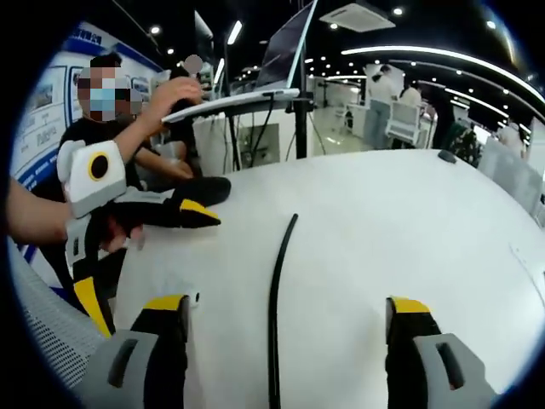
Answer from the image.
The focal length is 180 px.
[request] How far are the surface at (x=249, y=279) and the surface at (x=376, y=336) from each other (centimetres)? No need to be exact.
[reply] Roughly 12 centimetres in a straight line.
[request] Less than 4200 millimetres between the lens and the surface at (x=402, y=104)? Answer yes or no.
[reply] yes
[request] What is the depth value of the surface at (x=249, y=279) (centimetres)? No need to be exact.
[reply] 15 centimetres from the camera.
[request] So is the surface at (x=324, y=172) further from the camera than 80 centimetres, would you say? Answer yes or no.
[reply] no
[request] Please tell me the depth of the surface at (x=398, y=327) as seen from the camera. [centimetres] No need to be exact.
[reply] I'd say 6 centimetres.
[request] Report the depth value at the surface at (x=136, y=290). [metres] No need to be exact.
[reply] It's about 0.13 metres away.
